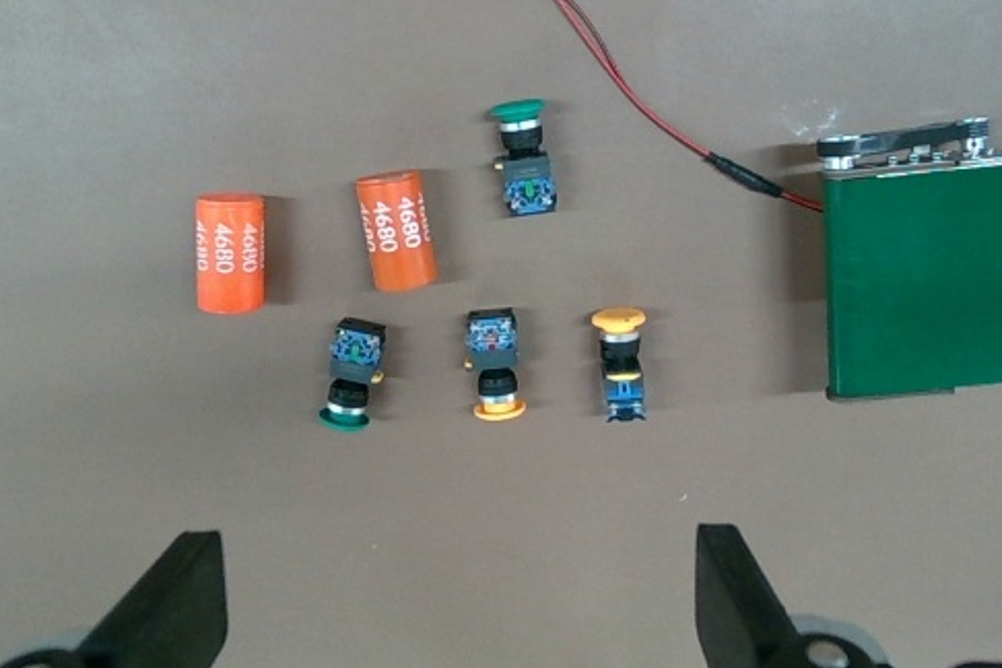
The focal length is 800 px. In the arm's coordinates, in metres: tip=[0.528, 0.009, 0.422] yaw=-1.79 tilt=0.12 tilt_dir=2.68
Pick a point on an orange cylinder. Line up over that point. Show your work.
Orange cylinder: at (392, 205)
Spot straight below the gripper: (518, 213)
Offset right in the picture ≈ -0.085 m
Offset up in the picture ≈ 0.010 m
Picture right, in the arm's axes = (cos(yaw), sin(yaw)) = (cos(-1.79), sin(-1.79)) = (-0.217, -0.976)
Picture up, in the arm's axes = (-sin(yaw), cos(yaw)) = (0.976, -0.217)
Move = offset right × picture right + offset up × picture up = -0.085 × (-0.217, -0.976) + 0.010 × (0.976, -0.217) = (0.028, 0.081) m
New position = tip + move = (0.528, 0.009) + (0.028, 0.081) = (0.556, 0.090) m
Distance to move = √(0.028² + 0.081²) = 0.086 m
Lined up already (within 0.02 m)? 0.086 ≥ 0.02, so no
